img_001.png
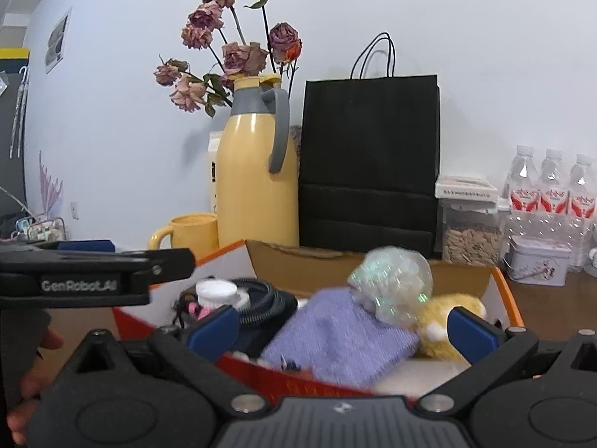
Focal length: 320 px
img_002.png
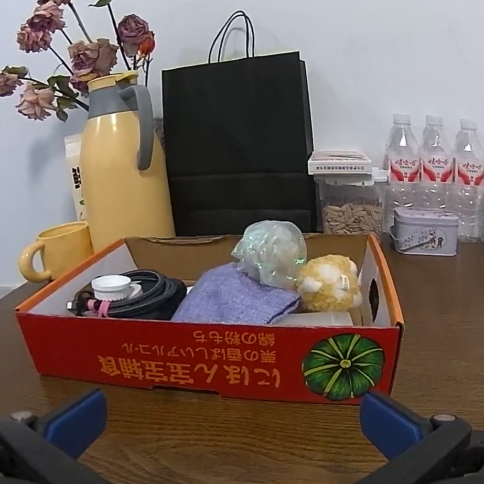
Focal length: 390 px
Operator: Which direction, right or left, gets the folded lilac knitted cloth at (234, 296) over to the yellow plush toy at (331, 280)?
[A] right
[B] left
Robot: [A]
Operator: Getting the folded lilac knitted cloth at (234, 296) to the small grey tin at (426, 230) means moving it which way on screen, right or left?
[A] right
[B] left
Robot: [A]
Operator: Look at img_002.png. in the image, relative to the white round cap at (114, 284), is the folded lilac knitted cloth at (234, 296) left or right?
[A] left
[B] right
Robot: [B]
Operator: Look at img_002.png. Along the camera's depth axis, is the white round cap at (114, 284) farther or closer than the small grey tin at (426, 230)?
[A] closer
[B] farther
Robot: [A]
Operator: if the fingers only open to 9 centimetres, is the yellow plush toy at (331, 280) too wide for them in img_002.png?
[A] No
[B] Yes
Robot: [A]
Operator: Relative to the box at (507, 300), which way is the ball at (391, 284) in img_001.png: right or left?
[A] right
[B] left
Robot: [B]
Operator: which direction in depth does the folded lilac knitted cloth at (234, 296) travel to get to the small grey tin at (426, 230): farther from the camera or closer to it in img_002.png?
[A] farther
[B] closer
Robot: [A]
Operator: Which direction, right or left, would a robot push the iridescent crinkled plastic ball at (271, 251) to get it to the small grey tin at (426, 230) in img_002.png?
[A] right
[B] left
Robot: [A]
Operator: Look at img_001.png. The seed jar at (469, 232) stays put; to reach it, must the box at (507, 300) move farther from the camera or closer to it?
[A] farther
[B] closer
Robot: [A]
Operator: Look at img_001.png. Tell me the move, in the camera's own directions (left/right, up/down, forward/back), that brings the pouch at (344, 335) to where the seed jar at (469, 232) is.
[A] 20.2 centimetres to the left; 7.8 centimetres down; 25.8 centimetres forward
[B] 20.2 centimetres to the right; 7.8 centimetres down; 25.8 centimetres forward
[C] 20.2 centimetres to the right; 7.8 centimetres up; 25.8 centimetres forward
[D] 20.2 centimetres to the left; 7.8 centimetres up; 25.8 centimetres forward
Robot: [C]
